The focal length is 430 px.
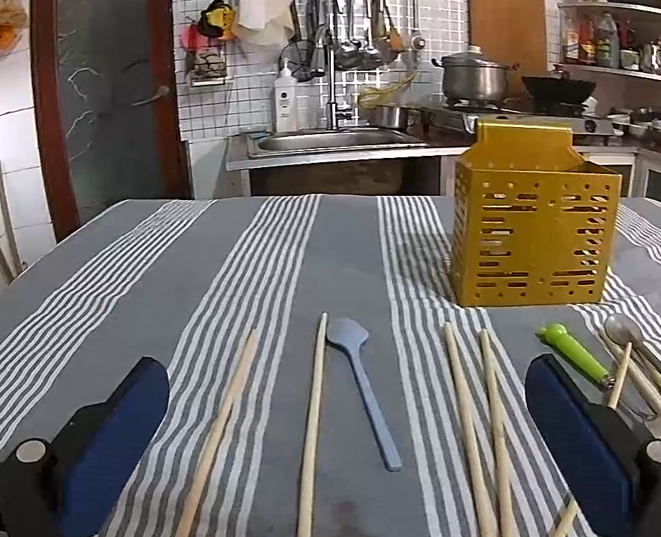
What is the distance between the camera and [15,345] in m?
0.320

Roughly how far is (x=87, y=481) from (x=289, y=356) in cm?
25.7

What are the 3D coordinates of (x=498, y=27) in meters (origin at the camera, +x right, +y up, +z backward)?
(0.726, 1.038, -1.569)

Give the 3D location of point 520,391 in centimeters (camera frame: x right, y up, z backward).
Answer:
(13.0, -8.7, -27.1)

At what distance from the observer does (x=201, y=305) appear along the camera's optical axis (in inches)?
15.35

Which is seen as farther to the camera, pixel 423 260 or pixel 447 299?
pixel 423 260

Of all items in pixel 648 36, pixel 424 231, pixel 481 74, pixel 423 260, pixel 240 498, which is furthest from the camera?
pixel 648 36

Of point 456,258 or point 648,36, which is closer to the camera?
point 456,258

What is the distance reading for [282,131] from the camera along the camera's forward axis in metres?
1.540

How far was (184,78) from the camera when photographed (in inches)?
57.25

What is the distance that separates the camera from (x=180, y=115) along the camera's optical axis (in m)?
1.510

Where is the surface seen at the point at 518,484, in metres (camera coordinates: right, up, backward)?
(0.103, -0.122, -0.203)

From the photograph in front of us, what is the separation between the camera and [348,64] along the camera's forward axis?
57.03 inches

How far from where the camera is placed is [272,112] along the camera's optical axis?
1.567m

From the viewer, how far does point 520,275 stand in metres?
0.363

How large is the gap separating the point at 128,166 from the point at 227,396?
1550mm

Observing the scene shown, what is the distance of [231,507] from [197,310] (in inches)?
8.35

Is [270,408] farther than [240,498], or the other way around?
[270,408]

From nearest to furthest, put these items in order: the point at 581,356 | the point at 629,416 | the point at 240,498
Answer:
1. the point at 240,498
2. the point at 629,416
3. the point at 581,356

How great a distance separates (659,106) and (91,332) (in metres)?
2.392

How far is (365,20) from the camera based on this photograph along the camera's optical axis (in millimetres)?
1456

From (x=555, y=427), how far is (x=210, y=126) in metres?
1.651

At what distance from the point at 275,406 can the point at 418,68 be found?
162.9 centimetres
